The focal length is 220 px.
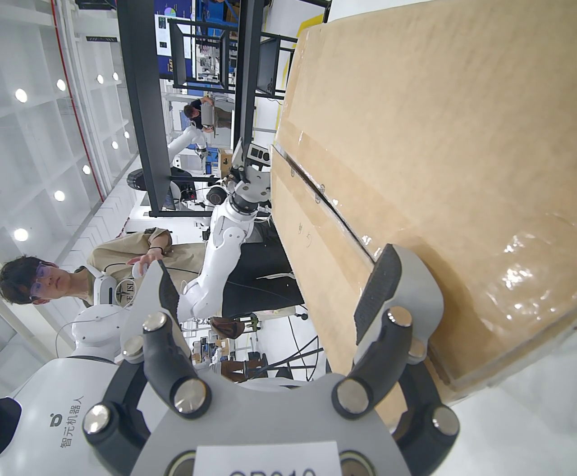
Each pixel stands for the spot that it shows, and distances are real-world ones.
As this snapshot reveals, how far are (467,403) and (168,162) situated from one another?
1125mm

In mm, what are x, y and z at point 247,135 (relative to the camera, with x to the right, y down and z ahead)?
(-141, -343, 719)

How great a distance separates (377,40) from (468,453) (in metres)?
0.398

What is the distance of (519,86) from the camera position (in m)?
0.061

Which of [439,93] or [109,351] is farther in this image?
[109,351]

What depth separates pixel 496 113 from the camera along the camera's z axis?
6.8cm

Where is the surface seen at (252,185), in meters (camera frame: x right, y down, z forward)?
(-0.073, -0.100, 0.427)

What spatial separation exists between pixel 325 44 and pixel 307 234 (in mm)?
165

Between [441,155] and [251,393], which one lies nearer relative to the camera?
[251,393]

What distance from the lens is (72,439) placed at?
0.933 ft

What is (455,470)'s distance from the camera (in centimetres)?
23.3

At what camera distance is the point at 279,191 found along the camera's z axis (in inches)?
11.48

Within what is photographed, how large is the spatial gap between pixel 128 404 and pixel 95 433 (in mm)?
12

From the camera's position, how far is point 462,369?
0.080 meters

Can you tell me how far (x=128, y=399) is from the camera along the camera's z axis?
63 millimetres

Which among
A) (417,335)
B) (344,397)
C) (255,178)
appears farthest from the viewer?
(255,178)

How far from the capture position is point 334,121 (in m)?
0.163

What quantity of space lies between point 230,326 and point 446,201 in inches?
50.35

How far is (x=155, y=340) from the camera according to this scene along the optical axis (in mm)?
69

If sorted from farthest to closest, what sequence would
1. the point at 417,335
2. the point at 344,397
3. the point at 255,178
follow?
the point at 255,178, the point at 417,335, the point at 344,397

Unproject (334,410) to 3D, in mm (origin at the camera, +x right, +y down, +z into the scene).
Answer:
(12, 44, 55)

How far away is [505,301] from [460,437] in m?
0.291

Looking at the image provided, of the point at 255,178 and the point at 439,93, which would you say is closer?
the point at 439,93
